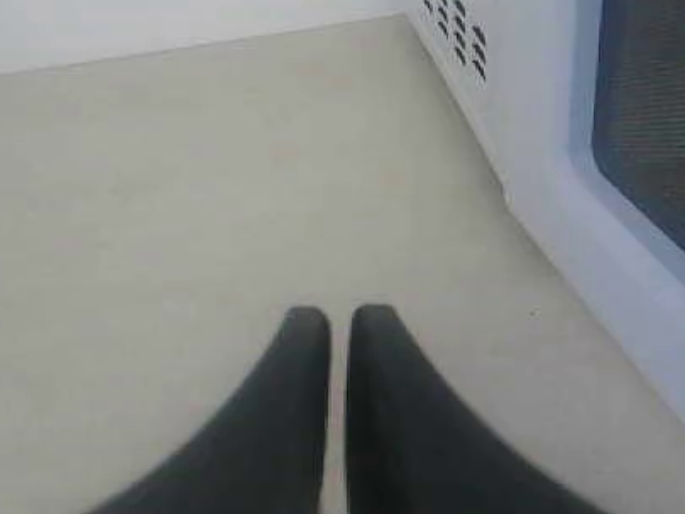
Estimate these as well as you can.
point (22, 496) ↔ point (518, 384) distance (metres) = 0.169
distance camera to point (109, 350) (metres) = 0.335
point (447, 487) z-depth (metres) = 0.073
